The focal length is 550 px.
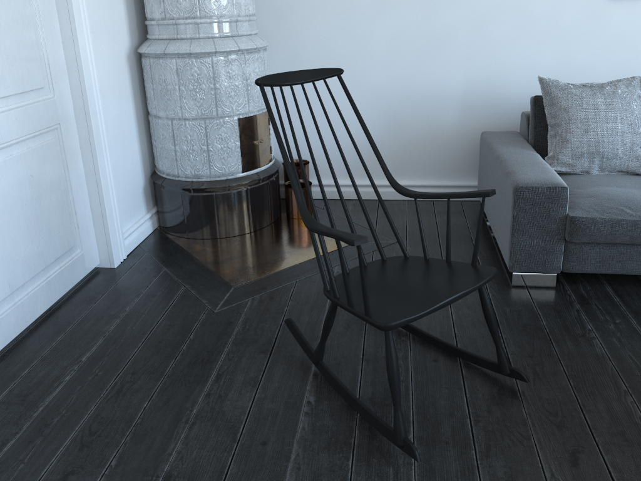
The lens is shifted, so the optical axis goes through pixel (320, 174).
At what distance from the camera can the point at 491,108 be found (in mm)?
3355

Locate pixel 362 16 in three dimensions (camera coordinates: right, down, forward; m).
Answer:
(0.25, -0.95, 3.30)

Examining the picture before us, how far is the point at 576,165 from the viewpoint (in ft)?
8.80

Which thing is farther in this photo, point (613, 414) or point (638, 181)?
point (638, 181)

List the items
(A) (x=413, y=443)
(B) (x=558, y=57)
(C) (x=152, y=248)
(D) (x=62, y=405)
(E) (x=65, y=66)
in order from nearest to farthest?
(A) (x=413, y=443) → (D) (x=62, y=405) → (E) (x=65, y=66) → (C) (x=152, y=248) → (B) (x=558, y=57)

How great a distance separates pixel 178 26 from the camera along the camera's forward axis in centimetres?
283

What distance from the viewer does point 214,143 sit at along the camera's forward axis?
2.96 metres

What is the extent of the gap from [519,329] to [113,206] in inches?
77.5

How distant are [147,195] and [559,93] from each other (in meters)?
2.31

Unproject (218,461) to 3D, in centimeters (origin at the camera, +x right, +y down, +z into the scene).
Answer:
(-29, 82, 157)

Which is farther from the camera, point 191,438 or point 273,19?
point 273,19

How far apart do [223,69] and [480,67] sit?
1522 mm

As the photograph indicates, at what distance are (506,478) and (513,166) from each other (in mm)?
1423

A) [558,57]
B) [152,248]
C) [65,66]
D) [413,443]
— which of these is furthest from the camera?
[558,57]

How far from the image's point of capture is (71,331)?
7.39 ft

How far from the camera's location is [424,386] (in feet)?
6.06

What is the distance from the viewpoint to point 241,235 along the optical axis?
10.3 feet

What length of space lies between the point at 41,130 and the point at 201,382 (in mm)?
1263

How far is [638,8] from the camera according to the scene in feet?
10.1

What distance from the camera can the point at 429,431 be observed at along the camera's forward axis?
1656 mm

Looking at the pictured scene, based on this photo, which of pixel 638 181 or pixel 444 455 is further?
pixel 638 181

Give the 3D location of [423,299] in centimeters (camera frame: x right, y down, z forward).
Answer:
(31, 37, 163)

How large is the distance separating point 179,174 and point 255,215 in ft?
1.58
